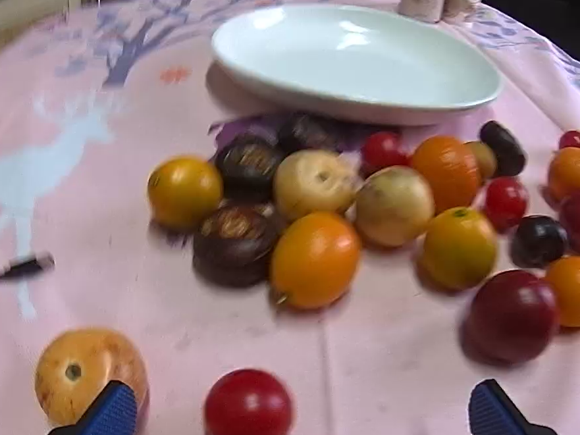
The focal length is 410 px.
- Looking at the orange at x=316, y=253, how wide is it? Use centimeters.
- The orange at x=316, y=253: about 3.5 centimetres.
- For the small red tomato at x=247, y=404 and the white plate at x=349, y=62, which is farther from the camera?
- The white plate is farther.
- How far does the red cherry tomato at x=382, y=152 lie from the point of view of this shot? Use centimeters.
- Approximately 22.5 centimetres.
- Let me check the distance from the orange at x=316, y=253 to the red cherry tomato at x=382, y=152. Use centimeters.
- Best guess: 9.8 centimetres.
